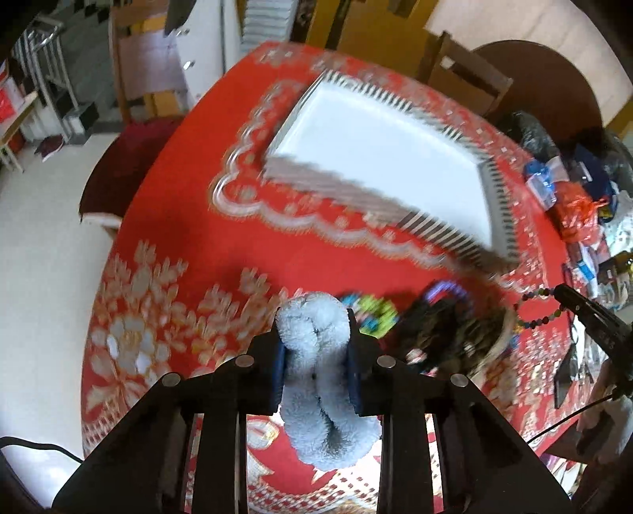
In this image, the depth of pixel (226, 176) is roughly 223mm.
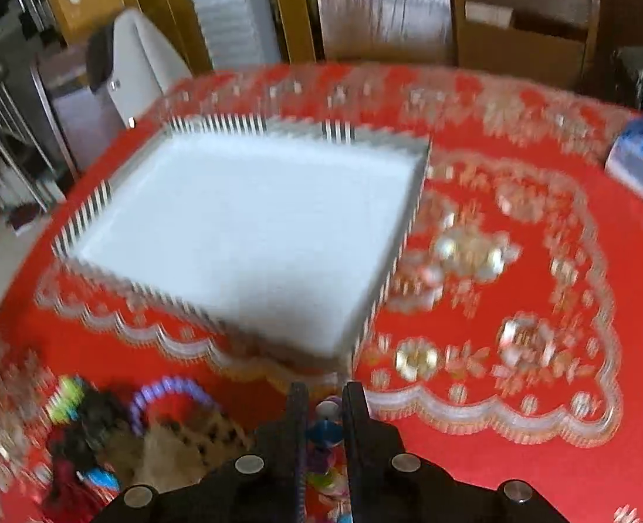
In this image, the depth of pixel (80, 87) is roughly 762mm.
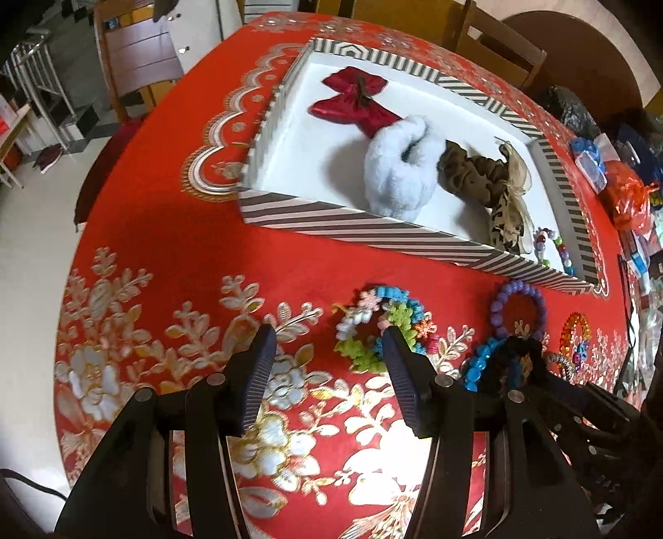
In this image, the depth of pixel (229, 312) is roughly 127mm.
